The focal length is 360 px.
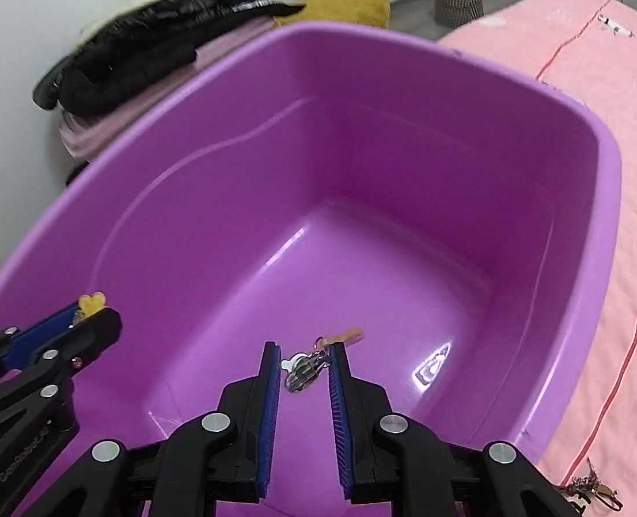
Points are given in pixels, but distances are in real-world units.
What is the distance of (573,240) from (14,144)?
1.49 metres

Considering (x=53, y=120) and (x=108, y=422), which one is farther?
(x=53, y=120)

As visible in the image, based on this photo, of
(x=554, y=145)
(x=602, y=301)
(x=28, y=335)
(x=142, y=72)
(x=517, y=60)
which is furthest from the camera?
(x=142, y=72)

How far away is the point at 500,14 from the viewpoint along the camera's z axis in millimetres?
583

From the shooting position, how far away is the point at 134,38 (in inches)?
27.63

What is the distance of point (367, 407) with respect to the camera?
0.282 ft

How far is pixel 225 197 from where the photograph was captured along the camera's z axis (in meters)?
0.27

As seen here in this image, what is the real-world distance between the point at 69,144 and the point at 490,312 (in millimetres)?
972

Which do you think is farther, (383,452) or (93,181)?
(93,181)

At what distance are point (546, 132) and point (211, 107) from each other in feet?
0.71

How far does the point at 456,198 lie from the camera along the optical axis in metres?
0.26

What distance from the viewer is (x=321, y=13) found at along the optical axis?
107.9cm

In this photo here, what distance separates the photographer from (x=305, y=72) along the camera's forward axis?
0.25m

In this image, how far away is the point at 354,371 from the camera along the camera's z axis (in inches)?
10.85

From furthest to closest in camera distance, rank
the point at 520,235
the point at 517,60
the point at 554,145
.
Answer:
the point at 517,60
the point at 520,235
the point at 554,145

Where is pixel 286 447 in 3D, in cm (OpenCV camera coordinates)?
(-2.4, 14.9, 25.2)

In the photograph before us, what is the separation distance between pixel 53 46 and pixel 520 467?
1.40m

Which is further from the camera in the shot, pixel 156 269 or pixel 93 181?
pixel 156 269

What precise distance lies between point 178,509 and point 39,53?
1.37 m

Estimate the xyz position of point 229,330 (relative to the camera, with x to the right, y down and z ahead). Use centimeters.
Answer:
(-8.0, 6.5, 31.0)

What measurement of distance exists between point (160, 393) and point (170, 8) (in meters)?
0.97

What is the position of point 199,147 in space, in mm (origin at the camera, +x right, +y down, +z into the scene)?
(-82, -78, 229)

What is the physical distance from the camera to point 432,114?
22.3 centimetres
